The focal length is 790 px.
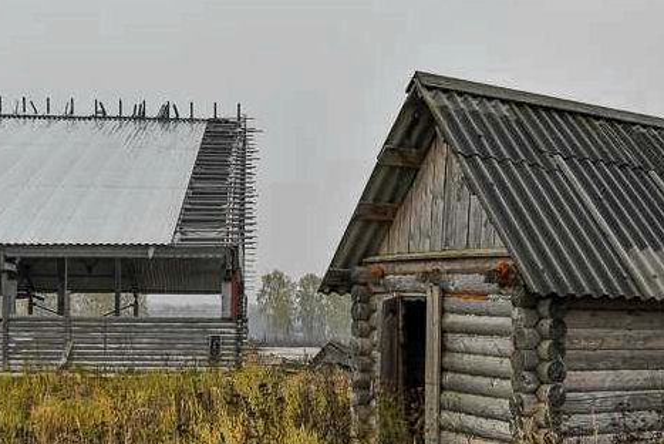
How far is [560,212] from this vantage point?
8.44 metres

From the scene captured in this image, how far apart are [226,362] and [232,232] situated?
3803 mm

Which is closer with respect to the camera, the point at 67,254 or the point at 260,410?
the point at 260,410

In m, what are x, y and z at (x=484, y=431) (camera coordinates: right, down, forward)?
(1.65, 2.25, 8.29)

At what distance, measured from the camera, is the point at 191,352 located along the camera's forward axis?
69.8 ft

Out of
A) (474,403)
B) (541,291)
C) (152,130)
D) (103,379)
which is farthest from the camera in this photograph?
(152,130)

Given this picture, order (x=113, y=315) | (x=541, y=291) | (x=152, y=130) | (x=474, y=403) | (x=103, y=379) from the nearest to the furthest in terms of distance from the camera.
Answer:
1. (x=541, y=291)
2. (x=474, y=403)
3. (x=103, y=379)
4. (x=113, y=315)
5. (x=152, y=130)

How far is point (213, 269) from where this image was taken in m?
28.0

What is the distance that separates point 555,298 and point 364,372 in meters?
3.54

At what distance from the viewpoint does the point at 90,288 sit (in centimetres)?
3259

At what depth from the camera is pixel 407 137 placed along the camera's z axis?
981cm

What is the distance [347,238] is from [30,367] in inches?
537

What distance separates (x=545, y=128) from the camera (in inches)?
386

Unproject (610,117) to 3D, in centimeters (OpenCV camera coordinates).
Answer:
(385, -144, 1065)

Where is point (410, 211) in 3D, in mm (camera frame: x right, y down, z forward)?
(998, -126, 9825)

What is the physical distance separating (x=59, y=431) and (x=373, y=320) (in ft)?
14.7

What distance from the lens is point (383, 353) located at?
10.0 m

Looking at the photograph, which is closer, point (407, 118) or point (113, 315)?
point (407, 118)

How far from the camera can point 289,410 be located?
491 inches

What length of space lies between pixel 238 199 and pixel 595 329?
1764 centimetres

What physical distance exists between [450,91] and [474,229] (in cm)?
184

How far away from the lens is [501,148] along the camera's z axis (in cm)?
902

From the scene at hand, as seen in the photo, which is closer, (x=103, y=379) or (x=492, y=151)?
(x=492, y=151)
